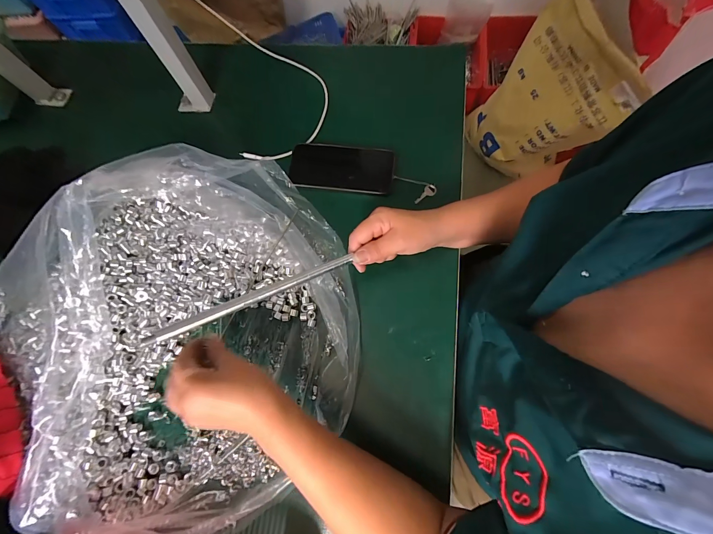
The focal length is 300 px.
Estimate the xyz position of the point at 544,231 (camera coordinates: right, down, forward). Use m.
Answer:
(0.153, -0.029, 0.246)

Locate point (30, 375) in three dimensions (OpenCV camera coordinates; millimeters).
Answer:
(-403, 134, 374)

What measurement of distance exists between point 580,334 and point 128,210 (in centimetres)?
54.6

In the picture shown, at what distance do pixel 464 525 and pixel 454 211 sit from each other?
1.004 ft

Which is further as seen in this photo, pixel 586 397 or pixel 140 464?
pixel 140 464

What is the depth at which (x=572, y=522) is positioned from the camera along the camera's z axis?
162mm

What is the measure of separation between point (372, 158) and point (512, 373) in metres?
0.36

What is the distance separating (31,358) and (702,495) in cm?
59.4

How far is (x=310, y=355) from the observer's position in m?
0.40

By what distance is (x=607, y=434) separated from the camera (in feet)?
0.46

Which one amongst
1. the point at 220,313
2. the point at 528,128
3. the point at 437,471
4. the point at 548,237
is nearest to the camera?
the point at 548,237

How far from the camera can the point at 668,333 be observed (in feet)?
0.49

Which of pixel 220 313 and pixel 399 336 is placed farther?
pixel 399 336

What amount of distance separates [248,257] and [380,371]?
23.7cm

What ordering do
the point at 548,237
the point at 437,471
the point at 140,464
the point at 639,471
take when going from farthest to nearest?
the point at 140,464
the point at 437,471
the point at 548,237
the point at 639,471

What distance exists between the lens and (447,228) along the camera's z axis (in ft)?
1.20

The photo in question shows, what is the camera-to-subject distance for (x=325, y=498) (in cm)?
27.2

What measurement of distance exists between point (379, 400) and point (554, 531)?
0.22m

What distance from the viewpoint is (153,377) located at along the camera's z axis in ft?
1.31

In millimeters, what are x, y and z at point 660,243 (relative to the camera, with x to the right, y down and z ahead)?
(161, -12, 160)

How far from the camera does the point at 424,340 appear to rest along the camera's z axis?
0.39 meters

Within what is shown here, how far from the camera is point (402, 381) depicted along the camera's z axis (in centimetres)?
37.6

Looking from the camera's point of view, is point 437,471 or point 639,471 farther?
point 437,471
